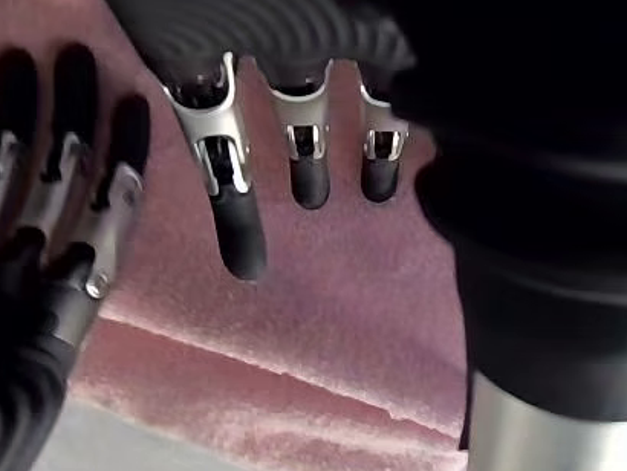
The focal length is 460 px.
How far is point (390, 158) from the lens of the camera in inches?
6.95

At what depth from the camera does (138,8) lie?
9.0cm

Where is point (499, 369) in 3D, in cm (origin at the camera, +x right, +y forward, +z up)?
(3.1, 7.3, -2.2)

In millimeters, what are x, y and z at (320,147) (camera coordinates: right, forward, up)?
(3, 175, 32)

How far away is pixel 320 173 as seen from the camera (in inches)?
6.91

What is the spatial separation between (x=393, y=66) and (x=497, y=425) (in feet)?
0.241

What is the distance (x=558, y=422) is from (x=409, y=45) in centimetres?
6.7

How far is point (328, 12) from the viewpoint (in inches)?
3.40

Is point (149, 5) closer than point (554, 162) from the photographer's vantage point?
No

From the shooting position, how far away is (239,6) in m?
0.093

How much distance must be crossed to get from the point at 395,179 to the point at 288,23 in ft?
0.350

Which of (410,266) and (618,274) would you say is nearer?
(618,274)

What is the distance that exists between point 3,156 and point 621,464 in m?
0.201

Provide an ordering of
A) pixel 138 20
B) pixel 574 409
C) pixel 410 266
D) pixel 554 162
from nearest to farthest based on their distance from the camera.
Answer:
pixel 554 162, pixel 574 409, pixel 138 20, pixel 410 266

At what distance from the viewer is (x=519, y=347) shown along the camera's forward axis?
66mm

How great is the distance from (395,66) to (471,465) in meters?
0.086

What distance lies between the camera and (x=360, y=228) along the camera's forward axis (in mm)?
202

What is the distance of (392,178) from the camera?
7.36 inches

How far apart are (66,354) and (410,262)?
13.2cm

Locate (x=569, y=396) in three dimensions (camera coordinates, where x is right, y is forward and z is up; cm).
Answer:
(4.0, 6.8, -2.5)

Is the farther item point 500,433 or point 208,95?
point 208,95

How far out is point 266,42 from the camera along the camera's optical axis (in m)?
0.102

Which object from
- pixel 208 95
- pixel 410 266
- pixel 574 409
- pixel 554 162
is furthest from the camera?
pixel 410 266
